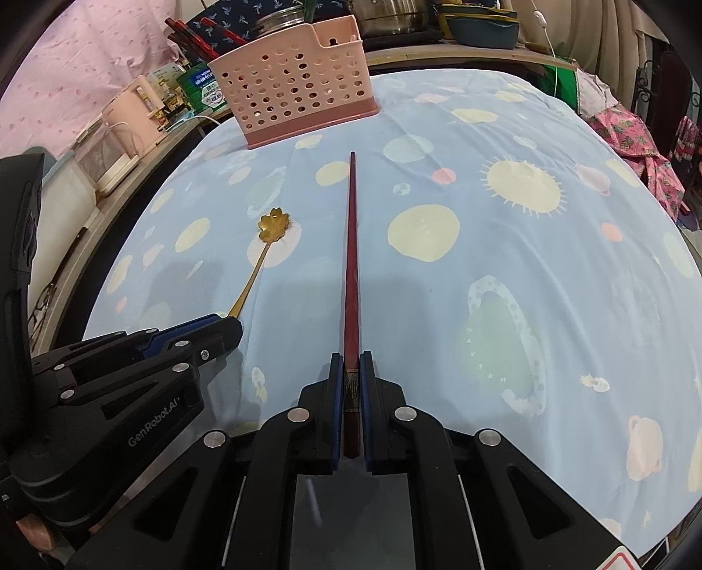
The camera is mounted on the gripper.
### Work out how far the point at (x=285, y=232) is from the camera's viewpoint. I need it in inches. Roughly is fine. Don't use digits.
eight inches

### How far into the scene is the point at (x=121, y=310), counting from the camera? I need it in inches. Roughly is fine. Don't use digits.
eight inches

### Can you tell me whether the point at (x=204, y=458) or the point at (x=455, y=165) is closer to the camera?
the point at (x=204, y=458)

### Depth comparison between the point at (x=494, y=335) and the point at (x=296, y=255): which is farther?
the point at (x=296, y=255)

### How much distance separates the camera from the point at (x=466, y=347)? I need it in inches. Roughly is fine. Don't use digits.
five inches

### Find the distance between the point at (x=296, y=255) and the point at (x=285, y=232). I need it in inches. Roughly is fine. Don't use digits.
one inch

